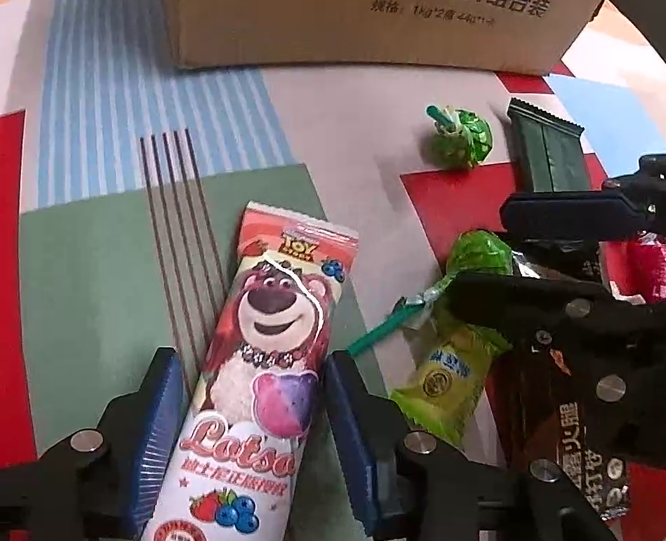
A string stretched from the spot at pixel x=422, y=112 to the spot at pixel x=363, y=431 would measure 15.4 cm.
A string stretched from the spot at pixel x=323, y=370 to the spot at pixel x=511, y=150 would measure 15.0 cm.
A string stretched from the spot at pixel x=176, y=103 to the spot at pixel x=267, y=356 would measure 11.2 cm.
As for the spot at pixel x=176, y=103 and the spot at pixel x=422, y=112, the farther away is the spot at pixel x=422, y=112.
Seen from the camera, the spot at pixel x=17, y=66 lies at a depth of 14.8 cm.
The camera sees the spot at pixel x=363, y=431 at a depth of 8.9 cm.
